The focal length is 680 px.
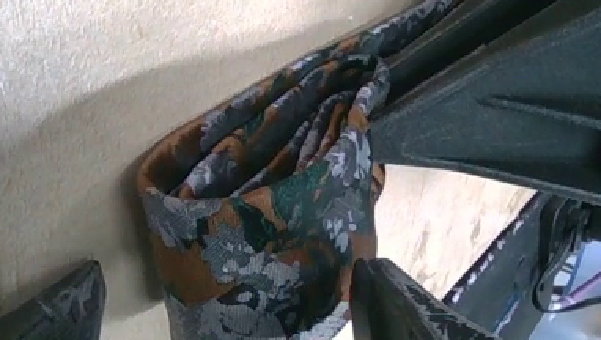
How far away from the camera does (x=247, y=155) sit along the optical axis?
0.545 ft

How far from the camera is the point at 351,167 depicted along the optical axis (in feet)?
0.505

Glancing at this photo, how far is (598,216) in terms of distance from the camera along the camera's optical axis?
0.527 meters

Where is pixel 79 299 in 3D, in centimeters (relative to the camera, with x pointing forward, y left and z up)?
(12.6, 4.2, -2.4)

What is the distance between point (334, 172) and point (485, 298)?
286 millimetres

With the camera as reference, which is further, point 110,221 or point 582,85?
point 582,85

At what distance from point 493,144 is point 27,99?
12.7cm

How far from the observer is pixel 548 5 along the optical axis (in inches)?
7.00

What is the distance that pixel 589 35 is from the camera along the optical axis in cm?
17.7

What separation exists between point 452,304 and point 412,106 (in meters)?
0.206

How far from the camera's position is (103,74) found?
13.7 cm

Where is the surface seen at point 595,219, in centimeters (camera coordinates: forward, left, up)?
(52.9, -22.7, -3.8)

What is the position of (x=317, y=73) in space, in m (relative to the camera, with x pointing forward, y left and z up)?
(0.188, -0.004, 0.027)

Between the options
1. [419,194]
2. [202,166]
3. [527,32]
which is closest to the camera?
[202,166]

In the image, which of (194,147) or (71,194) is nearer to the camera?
(71,194)

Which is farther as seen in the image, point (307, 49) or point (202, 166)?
point (307, 49)

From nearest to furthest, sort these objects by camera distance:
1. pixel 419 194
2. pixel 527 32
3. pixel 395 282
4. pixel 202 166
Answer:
pixel 395 282, pixel 202 166, pixel 527 32, pixel 419 194

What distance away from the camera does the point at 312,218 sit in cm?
14.5

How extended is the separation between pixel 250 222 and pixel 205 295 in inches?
0.81

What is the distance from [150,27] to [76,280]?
0.055 metres

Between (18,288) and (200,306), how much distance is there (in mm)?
38

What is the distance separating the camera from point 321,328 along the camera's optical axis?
155 millimetres

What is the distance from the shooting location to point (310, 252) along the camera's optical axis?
0.484ft
